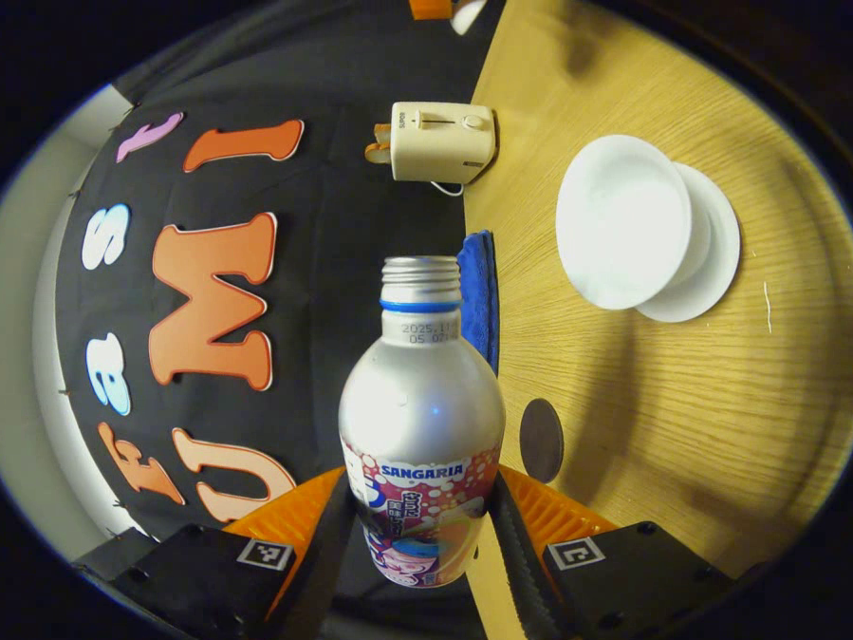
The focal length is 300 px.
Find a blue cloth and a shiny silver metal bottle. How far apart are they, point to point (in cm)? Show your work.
Blue cloth: pixel (476, 257), depth ≈ 41.4 cm
Shiny silver metal bottle: pixel (421, 406), depth ≈ 9.0 cm
Difference across the image ≈ 18.7 cm
Depth difference = 41.4 - 9.0 = 32.4 cm
Total distance = √(difference across the image² + depth difference²) = √(18.7² + 32.4²) = 37.4 cm
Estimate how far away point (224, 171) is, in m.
0.456
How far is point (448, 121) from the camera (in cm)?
32.1
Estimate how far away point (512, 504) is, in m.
0.100
